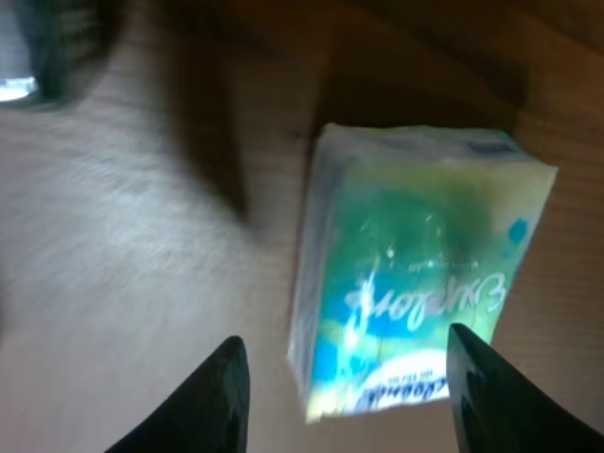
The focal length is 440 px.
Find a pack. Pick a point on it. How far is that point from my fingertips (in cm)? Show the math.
Where the fingertips would meet: pixel (334, 369), depth ≈ 9.5 cm
Pack: pixel (413, 294), depth ≈ 9.1 cm
Ahead = object depth - fingertip depth = 9.1 - 9.5 = -0.4 cm
Right of the fingertips ≈ 1.7 cm
Down from the fingertips ≈ -1.7 cm
Straight-line distance = √(ahead² + right² + down²) = √((-0.4)² + 1.7² + (-1.7)²) = 2.4 cm
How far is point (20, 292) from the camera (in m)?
0.11
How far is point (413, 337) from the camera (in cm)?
9.6
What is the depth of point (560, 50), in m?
0.11
